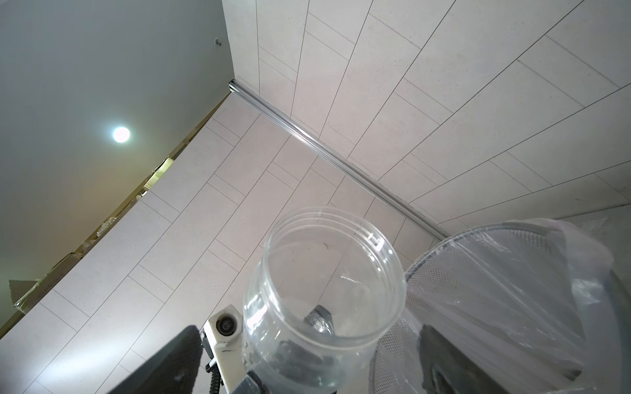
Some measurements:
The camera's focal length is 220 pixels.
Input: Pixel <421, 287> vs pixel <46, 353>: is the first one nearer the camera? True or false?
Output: True.
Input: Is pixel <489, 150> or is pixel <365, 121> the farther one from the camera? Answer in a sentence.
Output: That's pixel <365, 121>.
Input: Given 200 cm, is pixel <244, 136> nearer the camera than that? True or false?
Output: True.
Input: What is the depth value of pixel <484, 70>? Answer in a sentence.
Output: I'd say 37.6 cm.
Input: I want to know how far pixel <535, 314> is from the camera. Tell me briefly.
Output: Approximately 26.0 cm.
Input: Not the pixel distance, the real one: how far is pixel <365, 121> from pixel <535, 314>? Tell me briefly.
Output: Around 49.0 cm.
